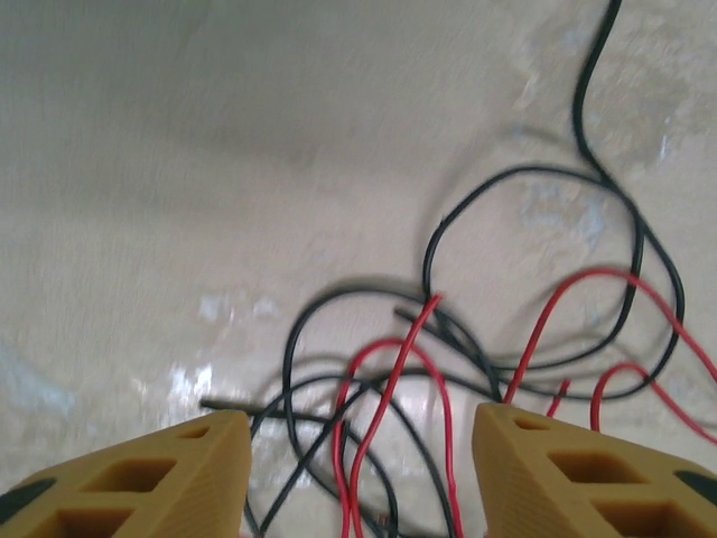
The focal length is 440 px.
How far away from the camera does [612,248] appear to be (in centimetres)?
19.0

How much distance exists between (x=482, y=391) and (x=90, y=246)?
6.45 inches

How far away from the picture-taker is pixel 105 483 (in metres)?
0.067

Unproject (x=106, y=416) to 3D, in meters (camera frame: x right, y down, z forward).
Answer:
(-0.091, 0.055, 0.159)

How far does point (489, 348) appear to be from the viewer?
188 mm

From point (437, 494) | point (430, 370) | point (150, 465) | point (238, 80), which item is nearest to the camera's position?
point (150, 465)

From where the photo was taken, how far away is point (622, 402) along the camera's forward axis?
212 mm

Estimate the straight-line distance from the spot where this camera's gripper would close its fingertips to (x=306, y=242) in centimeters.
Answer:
8.2

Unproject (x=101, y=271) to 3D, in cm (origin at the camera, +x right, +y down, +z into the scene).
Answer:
(-8.6, 0.2, 14.8)

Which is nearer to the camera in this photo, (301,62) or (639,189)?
(301,62)

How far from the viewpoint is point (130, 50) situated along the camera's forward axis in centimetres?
13.5

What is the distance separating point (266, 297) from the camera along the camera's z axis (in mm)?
162

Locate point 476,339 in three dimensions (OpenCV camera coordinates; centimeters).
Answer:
(5.2, 3.1, 18.6)

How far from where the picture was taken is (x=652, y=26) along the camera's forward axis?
0.171 metres

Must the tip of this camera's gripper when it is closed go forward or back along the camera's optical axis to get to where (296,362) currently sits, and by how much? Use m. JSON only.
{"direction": "forward", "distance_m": 0.077}

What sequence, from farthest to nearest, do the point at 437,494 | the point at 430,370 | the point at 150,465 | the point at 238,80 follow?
the point at 437,494 > the point at 430,370 > the point at 238,80 > the point at 150,465

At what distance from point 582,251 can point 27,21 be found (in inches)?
8.44

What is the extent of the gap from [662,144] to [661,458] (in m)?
0.166

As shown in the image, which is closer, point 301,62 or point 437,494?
point 301,62

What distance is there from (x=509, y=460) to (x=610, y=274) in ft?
0.498

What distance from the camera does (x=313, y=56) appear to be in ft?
0.483

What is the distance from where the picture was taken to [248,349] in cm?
16.5

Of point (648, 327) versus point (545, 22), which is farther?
point (648, 327)

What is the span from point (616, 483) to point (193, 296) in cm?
13.5

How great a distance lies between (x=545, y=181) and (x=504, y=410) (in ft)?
0.393

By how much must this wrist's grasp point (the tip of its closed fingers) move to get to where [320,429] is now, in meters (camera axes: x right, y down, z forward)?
(-0.014, 0.033, 0.086)

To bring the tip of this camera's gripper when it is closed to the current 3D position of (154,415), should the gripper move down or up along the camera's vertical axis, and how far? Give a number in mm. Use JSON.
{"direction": "down", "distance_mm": 22}
